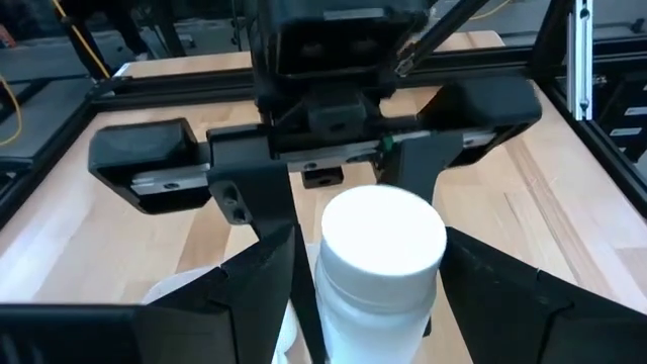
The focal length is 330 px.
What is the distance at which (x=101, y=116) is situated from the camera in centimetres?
54.5

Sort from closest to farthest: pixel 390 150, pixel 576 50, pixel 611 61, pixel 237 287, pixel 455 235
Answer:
pixel 237 287 → pixel 455 235 → pixel 390 150 → pixel 576 50 → pixel 611 61

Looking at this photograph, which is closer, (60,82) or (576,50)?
(576,50)

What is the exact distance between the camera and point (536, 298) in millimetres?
60

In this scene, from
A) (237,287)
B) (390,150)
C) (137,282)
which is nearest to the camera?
(237,287)

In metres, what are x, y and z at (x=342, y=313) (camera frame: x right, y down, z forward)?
(0.005, 0.038, 0.097)

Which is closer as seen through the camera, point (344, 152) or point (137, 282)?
point (344, 152)

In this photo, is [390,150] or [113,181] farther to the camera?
[390,150]

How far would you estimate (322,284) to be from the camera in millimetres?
101

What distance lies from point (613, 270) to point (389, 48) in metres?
0.318

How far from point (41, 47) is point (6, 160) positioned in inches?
137.55

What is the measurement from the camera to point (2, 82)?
8.047 ft

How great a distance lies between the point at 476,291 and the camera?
8.0cm

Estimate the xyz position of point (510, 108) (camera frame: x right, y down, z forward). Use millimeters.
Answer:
(80, -33, 142)

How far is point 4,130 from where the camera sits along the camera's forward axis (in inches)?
79.27

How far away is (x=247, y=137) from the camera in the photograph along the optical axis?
5.13 inches

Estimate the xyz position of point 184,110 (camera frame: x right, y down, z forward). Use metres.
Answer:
(-0.232, -0.122, 0.532)

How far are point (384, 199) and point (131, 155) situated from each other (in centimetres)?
9.0

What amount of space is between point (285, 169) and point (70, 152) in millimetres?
520

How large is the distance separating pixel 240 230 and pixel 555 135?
409 millimetres

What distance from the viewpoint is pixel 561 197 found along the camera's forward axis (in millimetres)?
350

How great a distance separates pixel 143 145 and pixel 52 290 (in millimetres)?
323

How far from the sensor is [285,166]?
0.405 ft
